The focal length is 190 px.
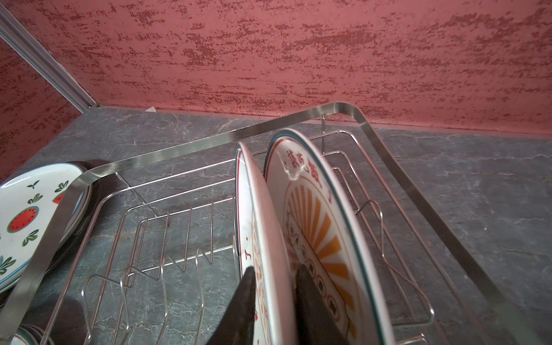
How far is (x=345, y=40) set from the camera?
0.267 meters

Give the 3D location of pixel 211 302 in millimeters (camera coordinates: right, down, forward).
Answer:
(-69, 142, 218)

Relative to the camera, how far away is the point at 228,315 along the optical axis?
6.6cm

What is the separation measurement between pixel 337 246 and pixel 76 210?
1.177 feet

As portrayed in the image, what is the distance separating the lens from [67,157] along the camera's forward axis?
1.360 feet

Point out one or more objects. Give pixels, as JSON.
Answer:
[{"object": "watermelon plate", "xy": [24, 215]}]

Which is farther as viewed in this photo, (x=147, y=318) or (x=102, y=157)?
(x=102, y=157)

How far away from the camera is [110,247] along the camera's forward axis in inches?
10.89

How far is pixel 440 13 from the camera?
220 mm

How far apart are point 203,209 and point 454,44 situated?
1.270 ft

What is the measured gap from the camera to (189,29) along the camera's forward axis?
314 mm

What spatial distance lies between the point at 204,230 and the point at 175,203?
0.071 meters

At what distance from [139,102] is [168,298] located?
0.469 m

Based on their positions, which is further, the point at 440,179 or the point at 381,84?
the point at 381,84

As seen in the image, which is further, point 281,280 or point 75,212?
point 75,212

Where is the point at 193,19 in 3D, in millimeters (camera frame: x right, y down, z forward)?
(-123, -216, 301)

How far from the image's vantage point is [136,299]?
233 millimetres

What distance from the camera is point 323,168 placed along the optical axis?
0.088 meters
